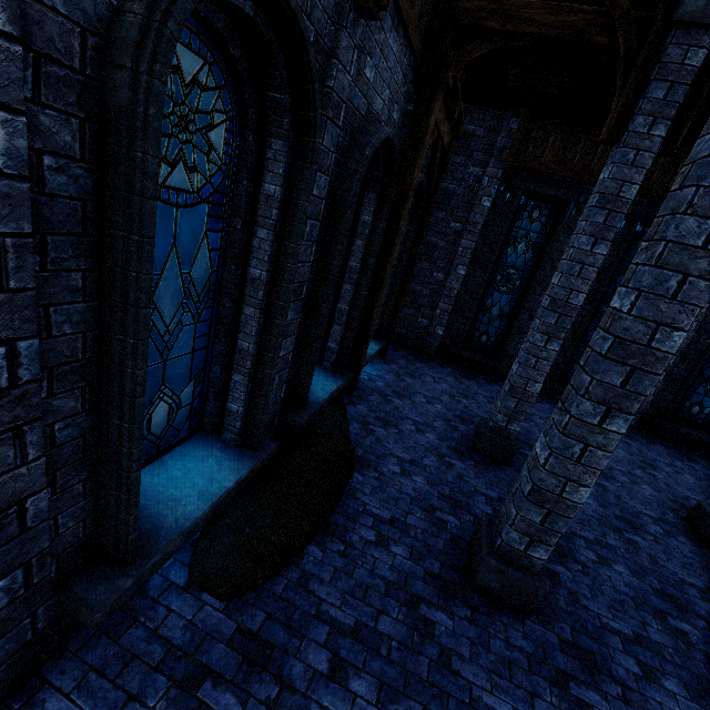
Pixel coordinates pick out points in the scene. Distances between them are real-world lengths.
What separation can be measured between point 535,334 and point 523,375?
0.75 meters

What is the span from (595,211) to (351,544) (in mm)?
5861

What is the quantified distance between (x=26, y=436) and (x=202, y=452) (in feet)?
7.35

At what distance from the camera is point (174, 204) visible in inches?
110

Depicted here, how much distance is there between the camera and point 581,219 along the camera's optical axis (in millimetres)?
5641

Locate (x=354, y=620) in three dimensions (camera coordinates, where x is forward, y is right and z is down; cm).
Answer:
(343, -1, 257)

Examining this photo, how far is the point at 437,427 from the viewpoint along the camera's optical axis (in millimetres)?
7441

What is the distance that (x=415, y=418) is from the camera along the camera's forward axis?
755 centimetres

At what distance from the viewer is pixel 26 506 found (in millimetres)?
2023

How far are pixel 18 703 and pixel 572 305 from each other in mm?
7397

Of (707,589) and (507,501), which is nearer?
(507,501)

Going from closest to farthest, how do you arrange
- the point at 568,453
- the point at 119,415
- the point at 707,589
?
the point at 119,415 → the point at 568,453 → the point at 707,589

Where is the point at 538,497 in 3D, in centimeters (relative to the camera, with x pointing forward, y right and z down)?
(362, 187, 145)

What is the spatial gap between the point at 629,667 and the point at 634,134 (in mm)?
6578

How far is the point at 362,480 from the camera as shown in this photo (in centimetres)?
530

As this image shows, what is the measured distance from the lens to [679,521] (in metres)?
6.54

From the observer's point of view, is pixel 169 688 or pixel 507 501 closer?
pixel 169 688

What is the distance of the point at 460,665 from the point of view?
3314mm

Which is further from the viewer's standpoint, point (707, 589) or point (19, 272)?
point (707, 589)

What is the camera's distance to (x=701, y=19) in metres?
4.44

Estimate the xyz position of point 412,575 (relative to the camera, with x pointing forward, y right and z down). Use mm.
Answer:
(4055, 653, 2515)

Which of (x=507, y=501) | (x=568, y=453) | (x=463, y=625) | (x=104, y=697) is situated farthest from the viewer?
(x=507, y=501)

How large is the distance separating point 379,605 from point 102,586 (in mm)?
2502
